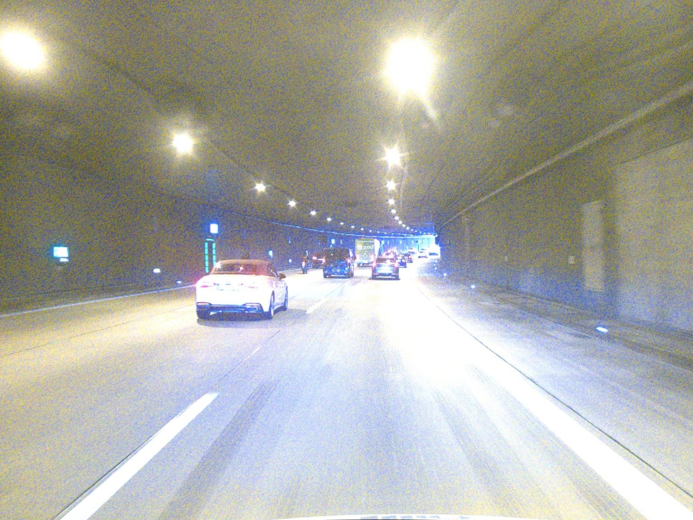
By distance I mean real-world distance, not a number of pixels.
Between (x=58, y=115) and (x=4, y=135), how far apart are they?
2.28 m

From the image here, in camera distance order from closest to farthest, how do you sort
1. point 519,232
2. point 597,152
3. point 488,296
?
point 597,152 → point 519,232 → point 488,296

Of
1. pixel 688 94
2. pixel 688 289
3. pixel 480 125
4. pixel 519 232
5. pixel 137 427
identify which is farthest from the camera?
pixel 519 232

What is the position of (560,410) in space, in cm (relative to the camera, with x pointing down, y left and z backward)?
(148, -221, -714)

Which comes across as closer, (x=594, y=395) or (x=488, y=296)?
(x=594, y=395)

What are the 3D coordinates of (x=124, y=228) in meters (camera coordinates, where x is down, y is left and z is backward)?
(-1.29, 9.41, -30.09)

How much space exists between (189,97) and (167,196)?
62.7 ft

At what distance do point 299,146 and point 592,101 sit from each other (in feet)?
37.7

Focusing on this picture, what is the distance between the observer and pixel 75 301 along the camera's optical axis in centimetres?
2239

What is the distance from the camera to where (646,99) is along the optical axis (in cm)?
1357

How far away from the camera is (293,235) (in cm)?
7567

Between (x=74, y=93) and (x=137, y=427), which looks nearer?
(x=137, y=427)

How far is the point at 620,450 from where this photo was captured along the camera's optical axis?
18.5 feet

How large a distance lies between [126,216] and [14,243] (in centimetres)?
931

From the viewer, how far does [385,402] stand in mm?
7534

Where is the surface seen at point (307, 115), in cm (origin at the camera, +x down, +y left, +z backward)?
(-433, 122, -2199)

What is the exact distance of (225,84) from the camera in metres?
17.9

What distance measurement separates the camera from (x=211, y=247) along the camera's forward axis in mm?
44844

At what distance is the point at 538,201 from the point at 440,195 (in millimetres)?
21542

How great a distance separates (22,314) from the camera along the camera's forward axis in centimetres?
1794

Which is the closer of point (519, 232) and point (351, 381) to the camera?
point (351, 381)

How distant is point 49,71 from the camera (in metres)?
16.7

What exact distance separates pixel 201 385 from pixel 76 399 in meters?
1.37
